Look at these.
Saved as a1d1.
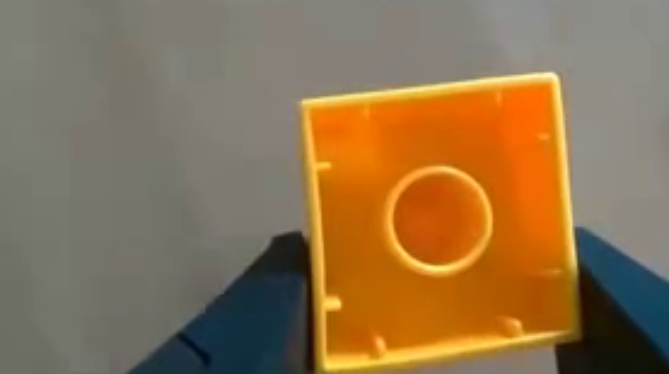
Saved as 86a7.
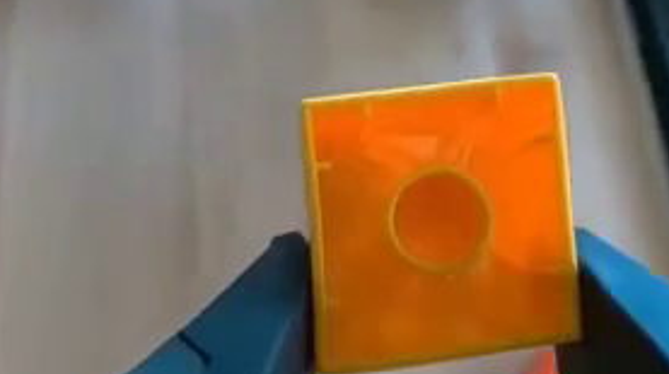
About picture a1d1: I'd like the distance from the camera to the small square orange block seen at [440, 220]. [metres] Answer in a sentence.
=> The distance from the camera to the small square orange block seen at [440, 220] is 0.091 metres.
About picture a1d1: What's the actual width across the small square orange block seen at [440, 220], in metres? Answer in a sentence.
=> The breadth of the small square orange block seen at [440, 220] is about 0.030 metres.
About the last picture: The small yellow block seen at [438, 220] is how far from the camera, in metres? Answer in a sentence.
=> The depth at the small yellow block seen at [438, 220] is 0.090 metres.
